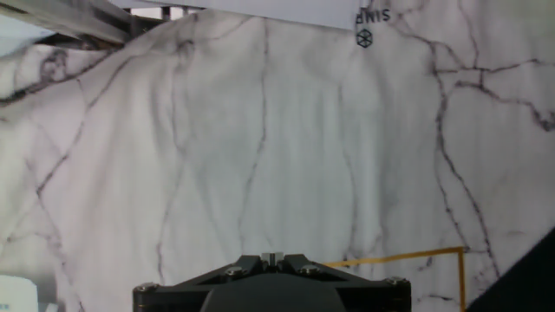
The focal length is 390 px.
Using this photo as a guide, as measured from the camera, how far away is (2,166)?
0.406 metres

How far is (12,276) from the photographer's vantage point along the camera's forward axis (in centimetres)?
41.0

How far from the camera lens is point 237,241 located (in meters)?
0.412

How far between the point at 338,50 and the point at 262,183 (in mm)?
155

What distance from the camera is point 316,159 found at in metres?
0.403

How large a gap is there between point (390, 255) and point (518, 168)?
157 millimetres

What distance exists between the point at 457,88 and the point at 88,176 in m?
0.387

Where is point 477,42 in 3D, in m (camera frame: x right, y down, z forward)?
(0.196, -0.109, 0.392)

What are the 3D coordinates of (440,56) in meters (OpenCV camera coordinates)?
(0.161, -0.095, 0.393)

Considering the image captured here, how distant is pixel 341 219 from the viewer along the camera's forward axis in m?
0.408

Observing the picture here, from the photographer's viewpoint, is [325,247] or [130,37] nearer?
[130,37]

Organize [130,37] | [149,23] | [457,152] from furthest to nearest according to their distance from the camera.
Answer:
1. [457,152]
2. [149,23]
3. [130,37]

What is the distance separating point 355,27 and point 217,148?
18.5 cm

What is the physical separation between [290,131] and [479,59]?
202mm

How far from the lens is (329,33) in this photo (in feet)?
1.284

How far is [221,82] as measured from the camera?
0.396m

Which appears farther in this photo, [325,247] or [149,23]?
[325,247]

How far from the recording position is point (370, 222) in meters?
0.408

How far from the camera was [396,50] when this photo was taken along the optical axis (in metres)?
0.393

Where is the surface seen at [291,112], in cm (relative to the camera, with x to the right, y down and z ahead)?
(1.2, -4.1, 39.9)

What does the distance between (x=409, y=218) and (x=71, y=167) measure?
1.160 feet

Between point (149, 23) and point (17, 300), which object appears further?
point (17, 300)

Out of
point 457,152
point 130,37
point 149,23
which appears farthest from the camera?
point 457,152
